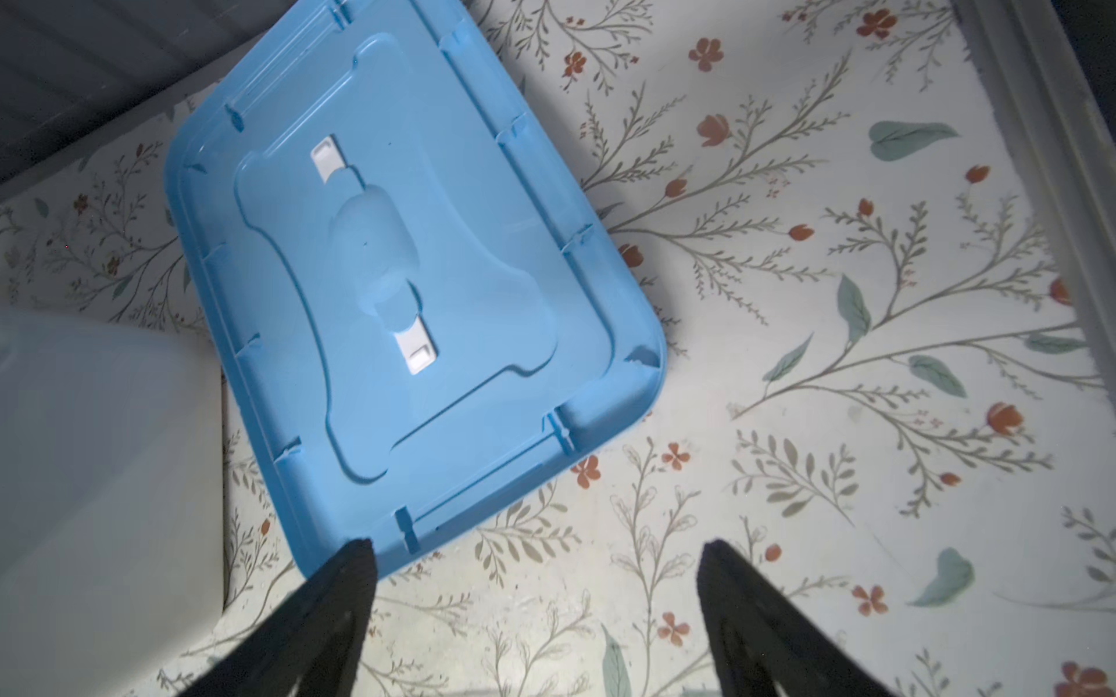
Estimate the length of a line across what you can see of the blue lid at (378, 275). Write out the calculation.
Actual size ≈ 33.5 cm
Edge pixels: (247, 55), (513, 500)
Apparent size = √((513 - 247)² + (500 - 55)²) = 518 px
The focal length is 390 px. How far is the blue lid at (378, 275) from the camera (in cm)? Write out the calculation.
Distance from the camera = focal length · actual size / apparent size = 390 · 33.5 / 518 = 25.2 cm
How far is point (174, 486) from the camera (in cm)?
23.1
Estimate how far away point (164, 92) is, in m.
0.35
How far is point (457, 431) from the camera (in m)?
0.22
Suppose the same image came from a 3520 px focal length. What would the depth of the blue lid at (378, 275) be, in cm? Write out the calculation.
Distance from the camera = focal length · actual size / apparent size = 3520 · 33.5 / 518 = 227.6 cm
